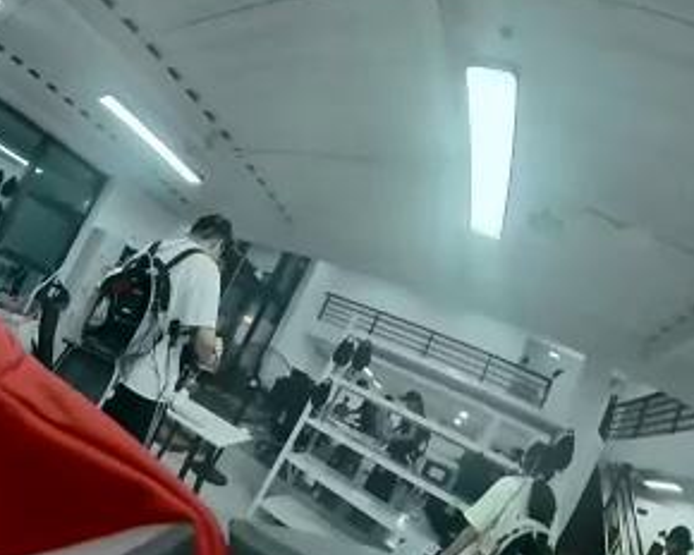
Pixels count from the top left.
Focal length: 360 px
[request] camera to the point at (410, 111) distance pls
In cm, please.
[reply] That's 213.1 cm.
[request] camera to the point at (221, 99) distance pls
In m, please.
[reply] Looks like 2.572 m.
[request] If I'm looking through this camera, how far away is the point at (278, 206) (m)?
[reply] Close to 4.015 m.
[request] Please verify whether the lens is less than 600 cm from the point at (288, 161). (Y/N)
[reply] Y
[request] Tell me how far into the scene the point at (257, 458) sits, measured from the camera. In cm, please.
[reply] Around 384.5 cm.
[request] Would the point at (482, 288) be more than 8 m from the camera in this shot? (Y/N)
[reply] N
